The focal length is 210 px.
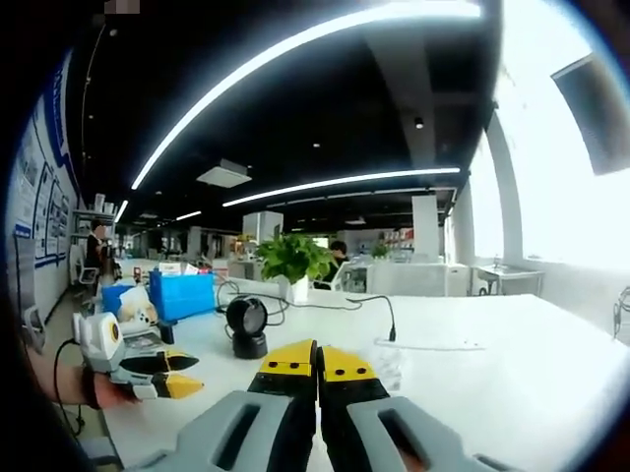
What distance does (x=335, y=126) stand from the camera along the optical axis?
2652 millimetres

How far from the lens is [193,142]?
2657mm

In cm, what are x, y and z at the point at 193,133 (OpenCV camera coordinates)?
(-209.9, -172.2, 243.4)

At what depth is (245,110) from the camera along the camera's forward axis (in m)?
2.20

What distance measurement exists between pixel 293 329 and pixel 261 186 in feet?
15.12

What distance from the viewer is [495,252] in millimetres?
2136

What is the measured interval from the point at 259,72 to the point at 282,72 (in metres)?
0.25

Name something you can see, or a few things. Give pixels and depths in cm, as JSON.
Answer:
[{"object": "blue box", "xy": [182, 294], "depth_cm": 55.4}, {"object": "black scanner", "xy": [247, 328], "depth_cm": 38.8}, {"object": "potted plant", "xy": [289, 262], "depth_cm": 88.4}]

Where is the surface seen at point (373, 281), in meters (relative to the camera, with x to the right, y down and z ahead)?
(0.276, 0.233, 1.221)

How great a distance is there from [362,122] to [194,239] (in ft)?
16.58

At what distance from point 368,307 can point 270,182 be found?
4.24 metres

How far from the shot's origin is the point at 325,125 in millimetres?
2629

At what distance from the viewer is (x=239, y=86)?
5.725 feet

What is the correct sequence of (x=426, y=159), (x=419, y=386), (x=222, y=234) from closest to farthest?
1. (x=419, y=386)
2. (x=426, y=159)
3. (x=222, y=234)

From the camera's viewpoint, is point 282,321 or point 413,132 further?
point 413,132

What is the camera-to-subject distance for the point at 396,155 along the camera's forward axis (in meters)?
3.31

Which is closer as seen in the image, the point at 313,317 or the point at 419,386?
the point at 419,386

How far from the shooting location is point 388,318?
671 mm
